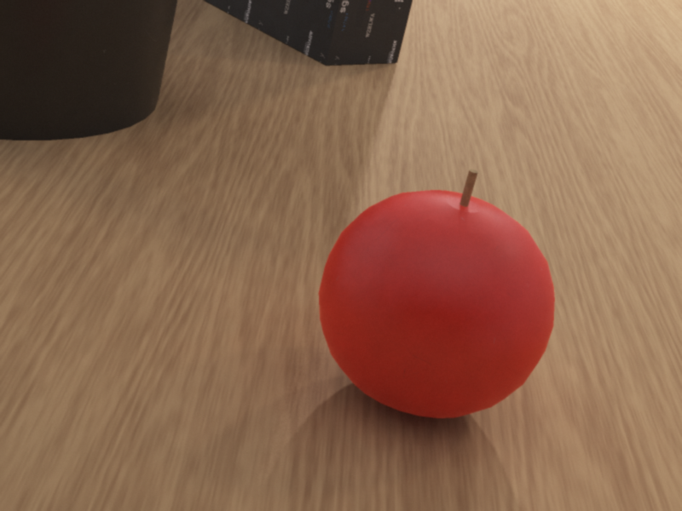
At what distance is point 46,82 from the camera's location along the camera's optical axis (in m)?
0.459

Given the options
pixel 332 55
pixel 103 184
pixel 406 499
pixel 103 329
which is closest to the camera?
pixel 406 499

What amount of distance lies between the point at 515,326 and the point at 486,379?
1.6 centimetres

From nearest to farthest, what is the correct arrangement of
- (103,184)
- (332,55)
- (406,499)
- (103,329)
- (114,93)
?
(406,499)
(103,329)
(103,184)
(114,93)
(332,55)

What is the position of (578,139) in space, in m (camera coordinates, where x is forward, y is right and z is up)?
(0.635, 0.125, 0.061)

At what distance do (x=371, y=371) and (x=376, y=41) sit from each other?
37.9 cm

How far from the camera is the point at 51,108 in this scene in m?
0.466

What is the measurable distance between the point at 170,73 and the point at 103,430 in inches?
12.10

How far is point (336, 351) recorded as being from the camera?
332 millimetres

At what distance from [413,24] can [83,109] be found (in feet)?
1.185

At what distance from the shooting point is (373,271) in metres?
0.318

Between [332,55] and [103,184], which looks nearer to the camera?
[103,184]

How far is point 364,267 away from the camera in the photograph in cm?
32.1

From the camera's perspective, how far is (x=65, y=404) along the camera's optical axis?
31.2cm

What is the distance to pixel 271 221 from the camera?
1.471 ft

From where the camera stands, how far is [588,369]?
1.301 ft

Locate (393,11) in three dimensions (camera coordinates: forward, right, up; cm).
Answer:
(67.0, 2.9, 13.6)

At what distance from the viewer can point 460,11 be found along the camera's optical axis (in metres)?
0.860

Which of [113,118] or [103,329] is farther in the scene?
[113,118]

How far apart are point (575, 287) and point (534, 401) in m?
0.097

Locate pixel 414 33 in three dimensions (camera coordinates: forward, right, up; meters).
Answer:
(0.768, 0.047, 0.141)

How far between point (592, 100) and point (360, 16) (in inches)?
6.16

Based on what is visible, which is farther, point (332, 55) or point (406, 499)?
point (332, 55)
